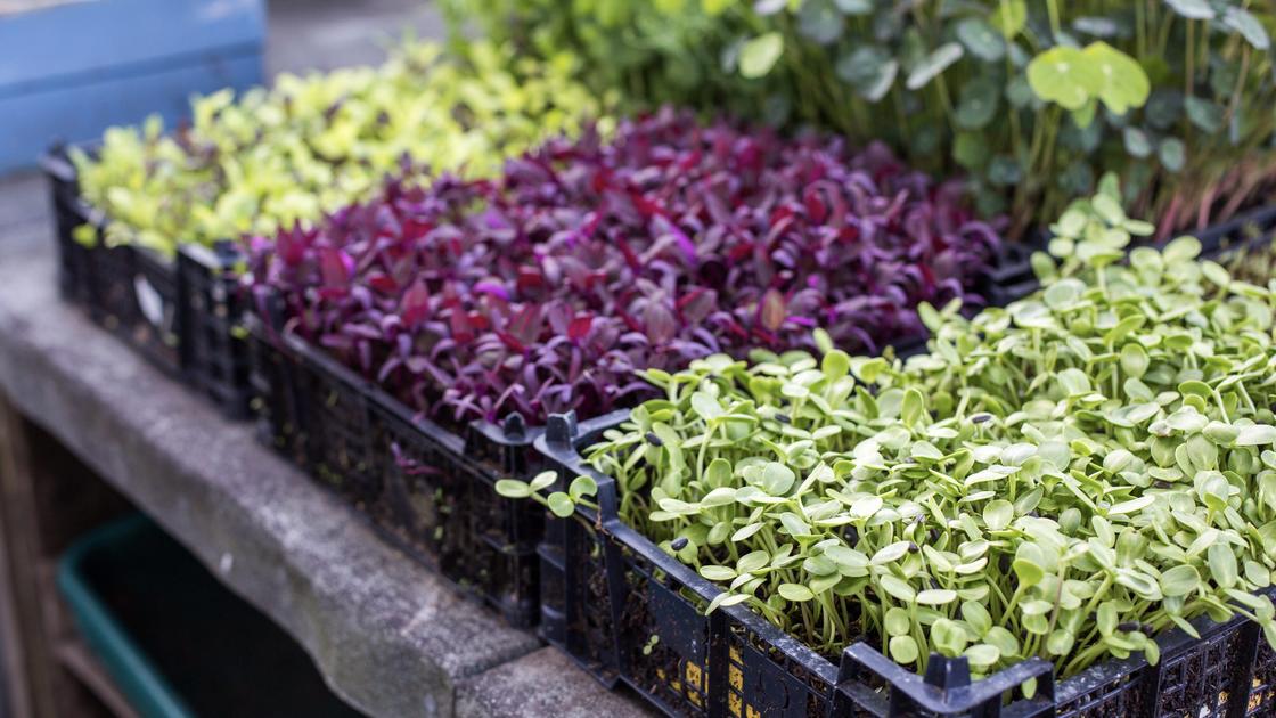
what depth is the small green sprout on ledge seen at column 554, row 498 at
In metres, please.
The distance between the camera and the small green sprout on ledge seen at column 554, row 498 comes out to 0.857 m.
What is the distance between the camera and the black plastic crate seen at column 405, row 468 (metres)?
The depth of the black plastic crate seen at column 405, row 468 is 0.974 m.
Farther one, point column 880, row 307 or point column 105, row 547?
Looking at point column 880, row 307 and point column 105, row 547, the one further back is point column 105, row 547.
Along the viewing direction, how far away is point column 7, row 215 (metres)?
The camera sees point column 7, row 215 at a depth of 1.444 m.
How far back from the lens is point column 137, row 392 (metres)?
The depth of point column 137, row 392 is 1.193 m.
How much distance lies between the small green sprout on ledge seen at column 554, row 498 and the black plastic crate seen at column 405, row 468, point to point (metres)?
The distance from the small green sprout on ledge seen at column 554, row 498 to the black plastic crate seen at column 405, row 468 is 0.141 m.
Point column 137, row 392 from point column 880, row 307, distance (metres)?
The distance separating point column 137, row 392 and point column 880, row 307 is roughly 0.463 m.
